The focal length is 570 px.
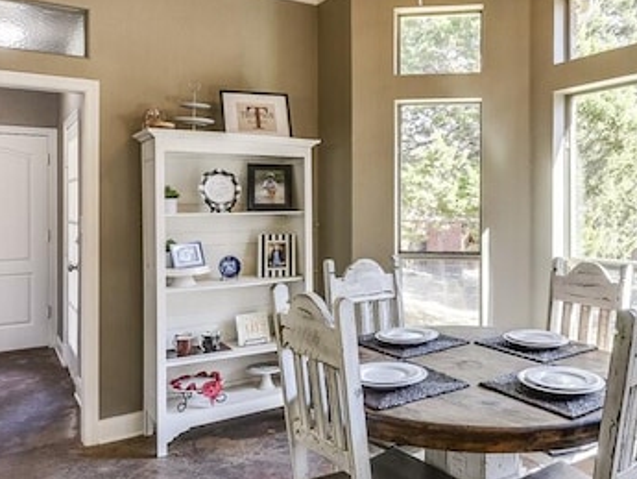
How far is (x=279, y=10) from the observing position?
4059 mm

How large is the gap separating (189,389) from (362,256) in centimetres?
132

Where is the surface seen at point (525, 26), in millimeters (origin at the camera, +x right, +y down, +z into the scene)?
(1314, -1356, 3414)

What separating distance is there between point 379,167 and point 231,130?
971mm

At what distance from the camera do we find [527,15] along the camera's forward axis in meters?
3.41

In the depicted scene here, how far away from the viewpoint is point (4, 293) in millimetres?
5990

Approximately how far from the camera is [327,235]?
411cm

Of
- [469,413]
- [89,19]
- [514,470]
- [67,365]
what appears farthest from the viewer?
[67,365]

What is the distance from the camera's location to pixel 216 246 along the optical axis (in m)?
3.97

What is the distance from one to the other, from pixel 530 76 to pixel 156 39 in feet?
7.76

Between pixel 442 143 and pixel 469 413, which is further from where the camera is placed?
pixel 442 143

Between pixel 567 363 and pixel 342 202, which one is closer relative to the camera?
pixel 567 363

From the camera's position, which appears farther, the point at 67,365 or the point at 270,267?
the point at 67,365

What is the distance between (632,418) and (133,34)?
3.45 m

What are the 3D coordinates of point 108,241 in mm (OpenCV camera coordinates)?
(-1214, 1, 3694)

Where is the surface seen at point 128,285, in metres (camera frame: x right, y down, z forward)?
(-1.12, 0.27, 3.76)

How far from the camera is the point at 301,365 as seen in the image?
1.79m

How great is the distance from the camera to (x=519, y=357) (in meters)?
2.16

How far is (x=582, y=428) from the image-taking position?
152cm

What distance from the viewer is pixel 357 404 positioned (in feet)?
5.16

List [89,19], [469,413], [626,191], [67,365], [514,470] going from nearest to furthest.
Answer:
[469,413] < [514,470] < [626,191] < [89,19] < [67,365]

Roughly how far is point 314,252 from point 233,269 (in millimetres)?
596

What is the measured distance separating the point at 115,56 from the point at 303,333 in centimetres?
264
